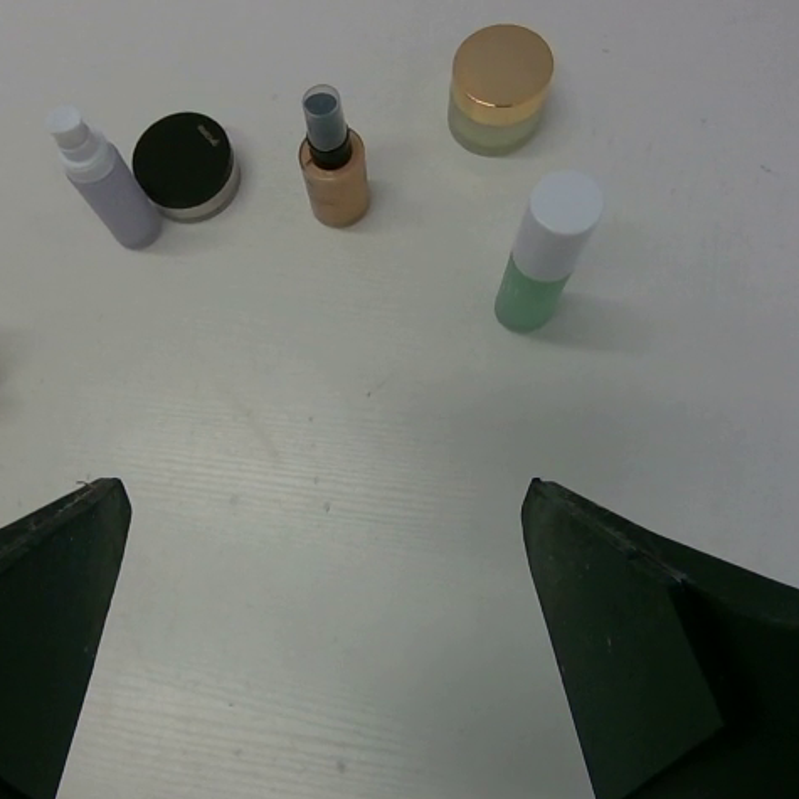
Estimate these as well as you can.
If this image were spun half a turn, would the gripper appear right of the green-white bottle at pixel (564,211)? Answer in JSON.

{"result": "yes"}

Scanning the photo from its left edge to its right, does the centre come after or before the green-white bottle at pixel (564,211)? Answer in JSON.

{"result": "before"}

